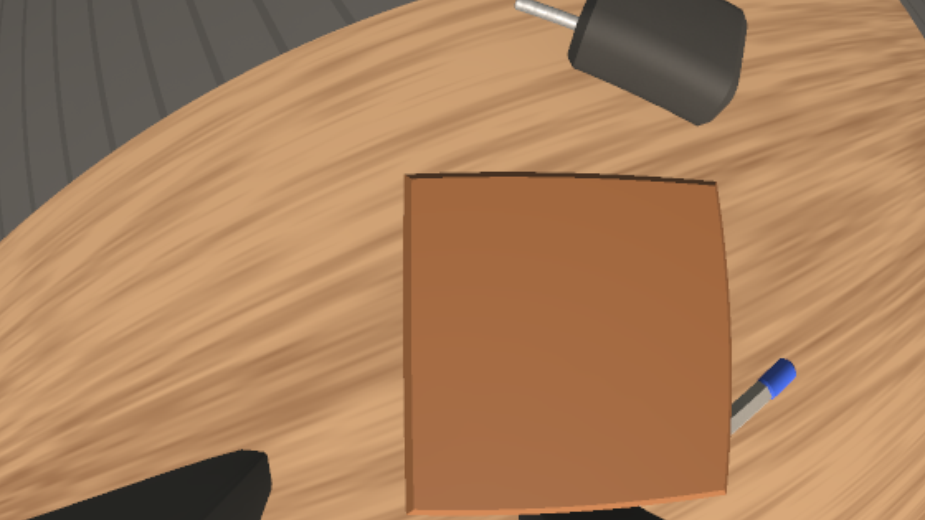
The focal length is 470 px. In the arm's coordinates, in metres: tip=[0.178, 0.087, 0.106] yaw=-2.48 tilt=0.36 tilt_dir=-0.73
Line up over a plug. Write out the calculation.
Plug: pixel (651, 35)
Going straight down, the gripper lands at: (395, 471)
Gap right in the image ≈ 0.063 m
Gap up in the image ≈ 0.110 m
Image right, in the arm's axes = (cos(yaw), sin(yaw)) = (cos(-2.48), sin(-2.48)) = (-0.789, -0.614)
Image up, in the arm's axes = (-sin(yaw), cos(yaw)) = (0.614, -0.789)
Move = gap right · image right + gap up · image up = 0.063 · (-0.789, -0.614) + 0.110 · (0.614, -0.789) = (0.018, -0.125) m
Goal = tip + move = (0.178, 0.087) + (0.018, -0.125) = (0.196, -0.038) m
Length of the move = √(0.018² + (-0.125)²) = 0.126 m
Lined up before the move (within 0.02 m)? 0.126 ≥ 0.02, so no
